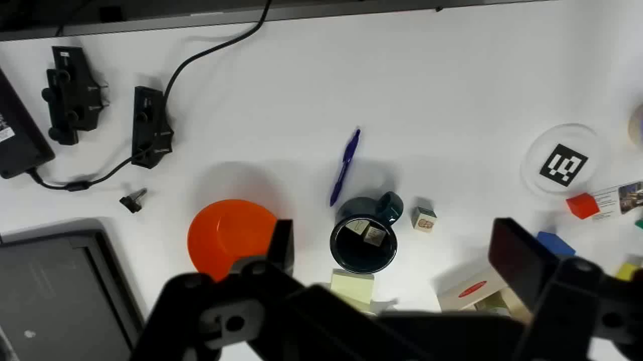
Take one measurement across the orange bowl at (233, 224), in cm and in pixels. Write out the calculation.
Real size ≈ 15.6 cm
Edge pixels: (190, 256), (268, 211)
Apparent size = √((268 − 190)² + (256 − 211)²) = 90 px
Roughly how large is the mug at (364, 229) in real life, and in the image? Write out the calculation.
Real size ≈ 12.5 cm
Edge pixels: (358, 273), (370, 198)
Apparent size = √((370 − 358)² + (273 − 198)²) = 76 px
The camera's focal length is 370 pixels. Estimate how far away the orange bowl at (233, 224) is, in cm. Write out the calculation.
Depth = focal length × real size / apparent size = 370 × 15.6 / 90 = 64.1 cm
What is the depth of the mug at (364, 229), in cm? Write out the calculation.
Depth = focal length × real size / apparent size = 370 × 12.5 / 76 = 60.9 cm
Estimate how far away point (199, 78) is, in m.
0.595
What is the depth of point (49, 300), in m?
0.737
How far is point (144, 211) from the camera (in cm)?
68.7
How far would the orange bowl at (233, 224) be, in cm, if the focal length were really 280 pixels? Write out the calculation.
Depth = focal length × real size / apparent size = 280 × 15.6 / 90 = 48.5 cm
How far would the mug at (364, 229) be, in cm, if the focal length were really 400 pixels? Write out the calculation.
Depth = focal length × real size / apparent size = 400 × 12.5 / 76 = 65.8 cm
